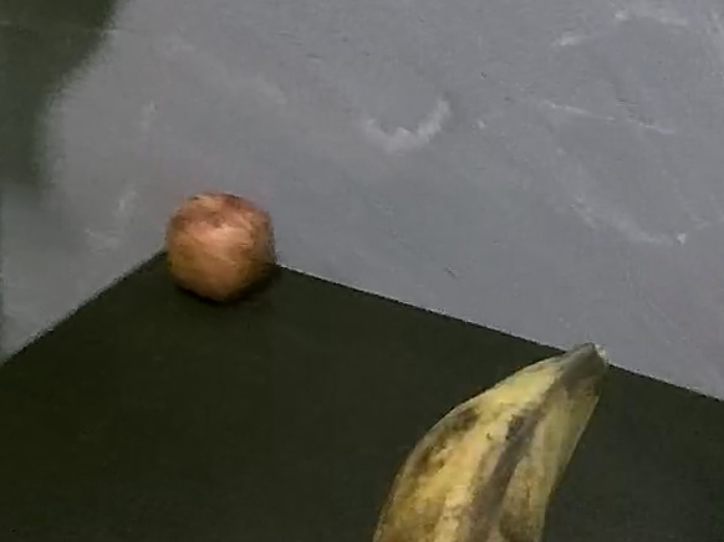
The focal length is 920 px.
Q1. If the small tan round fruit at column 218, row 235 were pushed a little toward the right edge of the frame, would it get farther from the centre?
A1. No.

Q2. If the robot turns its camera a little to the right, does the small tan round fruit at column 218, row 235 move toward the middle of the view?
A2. No.

